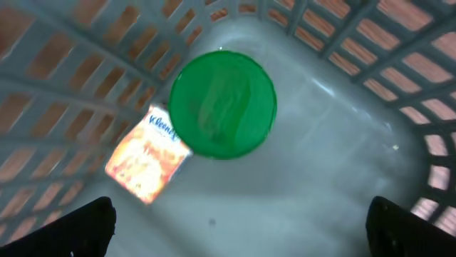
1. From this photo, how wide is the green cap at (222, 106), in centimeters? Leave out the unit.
6.8
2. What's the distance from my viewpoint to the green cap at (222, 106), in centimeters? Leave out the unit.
14.6
